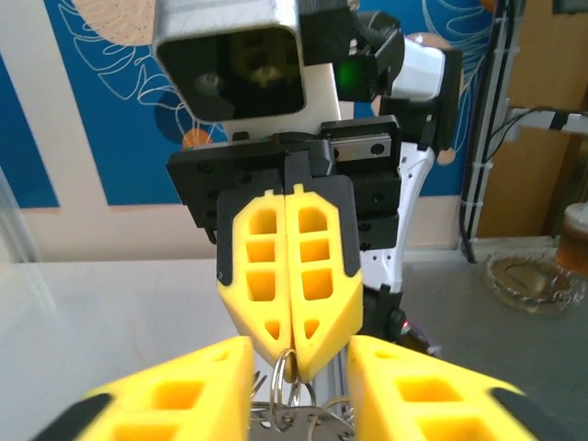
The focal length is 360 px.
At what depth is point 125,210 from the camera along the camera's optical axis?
0.81m

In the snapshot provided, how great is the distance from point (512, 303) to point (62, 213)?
3.114 ft

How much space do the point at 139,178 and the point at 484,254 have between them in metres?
0.76

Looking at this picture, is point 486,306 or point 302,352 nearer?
point 302,352

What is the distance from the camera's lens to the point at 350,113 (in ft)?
2.21

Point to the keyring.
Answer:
(277, 377)

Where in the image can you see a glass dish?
[537,280]

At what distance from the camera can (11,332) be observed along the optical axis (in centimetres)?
64.5

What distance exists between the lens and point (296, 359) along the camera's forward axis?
11.4 cm

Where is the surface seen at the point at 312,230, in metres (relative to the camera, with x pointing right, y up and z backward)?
(0.007, -0.004, -0.137)

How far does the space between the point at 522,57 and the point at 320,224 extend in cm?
92.7

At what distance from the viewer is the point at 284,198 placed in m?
0.14

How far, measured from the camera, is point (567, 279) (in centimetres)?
67.5

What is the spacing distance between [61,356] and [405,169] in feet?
2.02

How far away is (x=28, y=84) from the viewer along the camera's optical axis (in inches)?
27.15

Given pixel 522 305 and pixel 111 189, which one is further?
pixel 111 189

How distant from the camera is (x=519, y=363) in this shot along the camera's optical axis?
533 mm

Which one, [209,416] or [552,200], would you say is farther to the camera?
[552,200]

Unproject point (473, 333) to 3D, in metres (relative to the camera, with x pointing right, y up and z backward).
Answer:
(0.294, -0.186, -0.589)
